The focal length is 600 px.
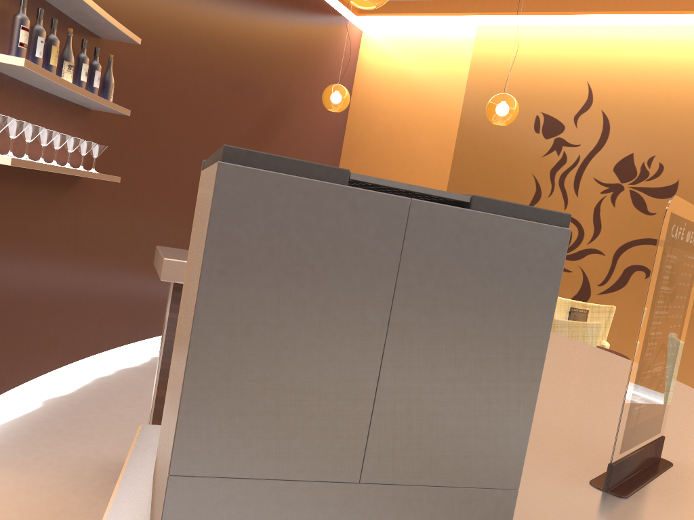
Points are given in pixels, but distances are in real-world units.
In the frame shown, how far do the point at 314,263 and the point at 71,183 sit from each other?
3.73 metres

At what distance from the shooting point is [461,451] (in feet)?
1.50

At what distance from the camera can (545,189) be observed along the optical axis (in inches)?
261

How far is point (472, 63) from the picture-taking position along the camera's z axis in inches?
277

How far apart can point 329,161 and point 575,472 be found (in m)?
6.94

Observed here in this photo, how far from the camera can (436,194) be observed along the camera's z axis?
0.43m

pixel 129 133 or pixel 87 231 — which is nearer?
pixel 87 231

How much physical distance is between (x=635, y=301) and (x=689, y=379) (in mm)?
894

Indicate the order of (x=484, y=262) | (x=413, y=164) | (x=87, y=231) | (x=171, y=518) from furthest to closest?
(x=413, y=164)
(x=87, y=231)
(x=484, y=262)
(x=171, y=518)

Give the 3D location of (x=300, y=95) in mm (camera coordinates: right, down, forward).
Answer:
(-524, -1857, 6790)

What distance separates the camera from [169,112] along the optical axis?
15.6ft

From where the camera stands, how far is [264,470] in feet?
1.37

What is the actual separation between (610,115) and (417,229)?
666 cm

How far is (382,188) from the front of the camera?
1.51 ft

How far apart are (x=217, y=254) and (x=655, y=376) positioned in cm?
77

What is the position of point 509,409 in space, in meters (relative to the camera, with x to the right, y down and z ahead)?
(0.13, 0.12, 0.46)

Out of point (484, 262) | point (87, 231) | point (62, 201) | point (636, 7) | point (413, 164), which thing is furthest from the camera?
point (413, 164)

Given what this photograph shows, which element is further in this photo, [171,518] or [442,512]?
[442,512]

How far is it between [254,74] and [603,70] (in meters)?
3.66

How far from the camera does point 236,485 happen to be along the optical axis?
0.41 metres

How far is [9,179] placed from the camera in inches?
121

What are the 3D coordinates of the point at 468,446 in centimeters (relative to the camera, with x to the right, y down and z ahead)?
(9, 14, 46)

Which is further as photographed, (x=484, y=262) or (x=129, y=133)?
(x=129, y=133)
